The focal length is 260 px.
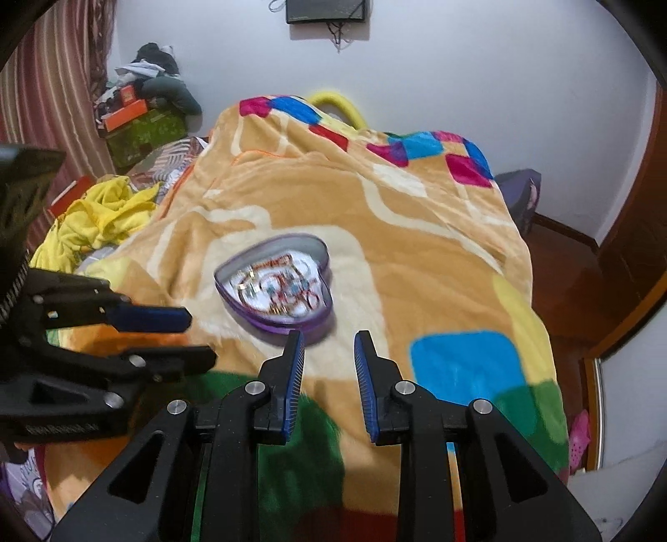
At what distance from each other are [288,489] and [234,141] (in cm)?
63.5

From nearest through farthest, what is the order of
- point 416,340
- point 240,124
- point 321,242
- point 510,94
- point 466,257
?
point 416,340
point 321,242
point 466,257
point 240,124
point 510,94

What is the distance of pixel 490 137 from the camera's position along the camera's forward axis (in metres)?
1.031

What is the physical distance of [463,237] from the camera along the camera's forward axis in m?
0.298

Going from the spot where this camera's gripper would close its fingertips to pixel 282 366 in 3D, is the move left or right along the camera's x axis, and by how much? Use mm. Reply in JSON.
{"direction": "left", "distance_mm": 18}

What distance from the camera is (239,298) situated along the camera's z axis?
198 millimetres

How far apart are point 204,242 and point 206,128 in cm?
169.3

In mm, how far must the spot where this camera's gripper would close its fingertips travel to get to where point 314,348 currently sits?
62

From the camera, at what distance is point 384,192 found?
31.3 centimetres

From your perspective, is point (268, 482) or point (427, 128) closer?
point (268, 482)

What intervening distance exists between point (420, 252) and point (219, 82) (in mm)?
1670

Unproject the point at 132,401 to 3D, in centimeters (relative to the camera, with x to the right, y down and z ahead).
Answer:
(-7.8, 5.0, 7.3)

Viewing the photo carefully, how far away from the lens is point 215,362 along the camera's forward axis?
0.131 metres

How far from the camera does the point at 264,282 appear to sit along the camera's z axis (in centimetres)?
21.2

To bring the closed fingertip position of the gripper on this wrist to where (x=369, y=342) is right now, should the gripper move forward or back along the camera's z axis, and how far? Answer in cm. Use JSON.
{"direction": "back", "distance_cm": 1.9}

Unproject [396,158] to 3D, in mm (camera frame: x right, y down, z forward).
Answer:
(185, -304, 600)

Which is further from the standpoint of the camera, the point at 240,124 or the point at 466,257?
the point at 240,124

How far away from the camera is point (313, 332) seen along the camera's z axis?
7.79 inches

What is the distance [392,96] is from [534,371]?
136.5 centimetres

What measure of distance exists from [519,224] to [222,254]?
4.410 ft

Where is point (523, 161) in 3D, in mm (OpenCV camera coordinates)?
(1140, -658, 1040)

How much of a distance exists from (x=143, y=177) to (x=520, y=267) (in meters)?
1.279

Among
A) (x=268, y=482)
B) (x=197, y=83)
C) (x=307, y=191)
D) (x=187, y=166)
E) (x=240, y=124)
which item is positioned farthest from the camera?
(x=197, y=83)

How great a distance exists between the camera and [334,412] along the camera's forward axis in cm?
14.6

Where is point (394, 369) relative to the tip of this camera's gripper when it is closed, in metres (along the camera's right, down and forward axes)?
(0.025, -0.001, -0.039)

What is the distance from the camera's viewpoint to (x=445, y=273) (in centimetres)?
23.3

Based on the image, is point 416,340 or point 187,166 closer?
point 416,340
